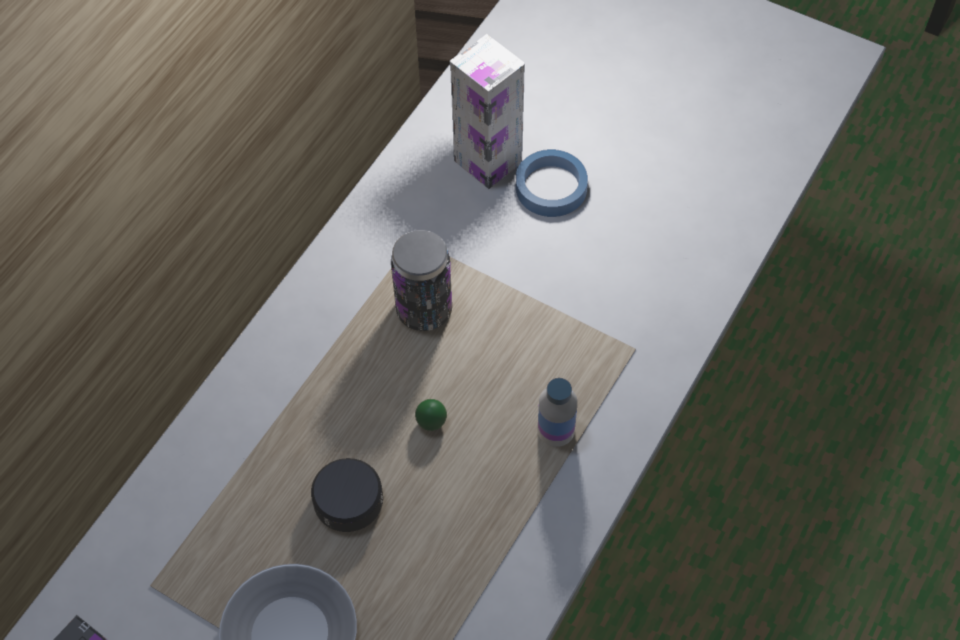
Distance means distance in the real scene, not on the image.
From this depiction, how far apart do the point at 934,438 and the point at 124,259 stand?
5.126 ft

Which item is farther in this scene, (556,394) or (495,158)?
(495,158)

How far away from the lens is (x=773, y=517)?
2.648 meters

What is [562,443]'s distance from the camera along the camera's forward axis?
5.773 feet

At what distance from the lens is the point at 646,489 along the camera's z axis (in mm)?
2680

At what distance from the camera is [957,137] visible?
3.115 meters

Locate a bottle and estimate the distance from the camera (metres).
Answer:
(557, 413), 1.698 metres

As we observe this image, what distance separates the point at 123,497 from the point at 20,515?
513 mm

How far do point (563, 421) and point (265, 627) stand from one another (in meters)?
0.424

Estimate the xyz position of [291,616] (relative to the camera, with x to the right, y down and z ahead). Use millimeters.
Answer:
(-218, 343, 1649)

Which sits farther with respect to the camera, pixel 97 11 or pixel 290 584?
pixel 97 11

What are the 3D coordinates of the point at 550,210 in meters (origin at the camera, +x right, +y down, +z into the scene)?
(0.096, -0.149, 1.938)

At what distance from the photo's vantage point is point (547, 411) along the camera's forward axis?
1702 mm

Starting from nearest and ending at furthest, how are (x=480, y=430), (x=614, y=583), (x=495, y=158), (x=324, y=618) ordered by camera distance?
(x=324, y=618), (x=480, y=430), (x=495, y=158), (x=614, y=583)

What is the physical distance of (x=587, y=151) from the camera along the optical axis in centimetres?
201.0

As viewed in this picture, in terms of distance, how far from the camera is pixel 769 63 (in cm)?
209.3

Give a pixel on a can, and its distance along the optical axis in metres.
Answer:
(347, 495), 1.694 metres

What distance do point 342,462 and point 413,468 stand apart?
0.091 m

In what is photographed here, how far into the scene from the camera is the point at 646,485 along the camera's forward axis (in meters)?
2.685
